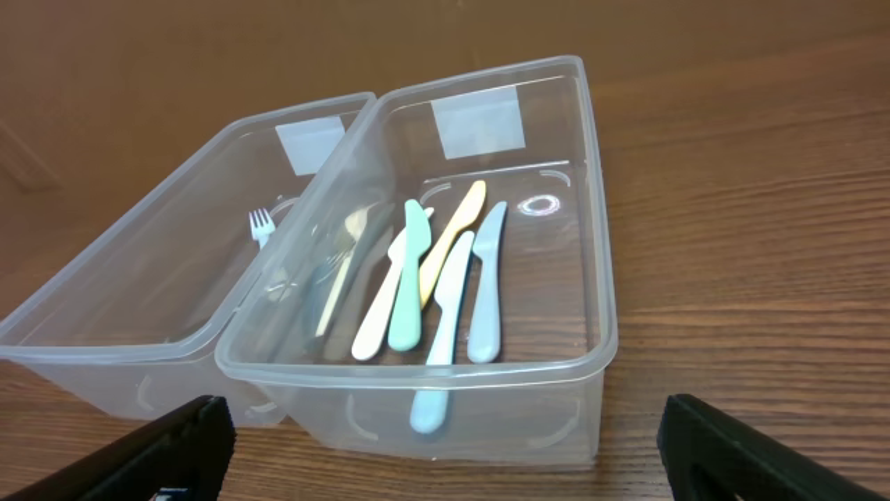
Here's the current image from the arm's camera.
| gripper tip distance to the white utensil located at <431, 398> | 9.8 centimetres |
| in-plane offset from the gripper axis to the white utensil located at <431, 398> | left by 0.4 centimetres, down by 6.4 centimetres |
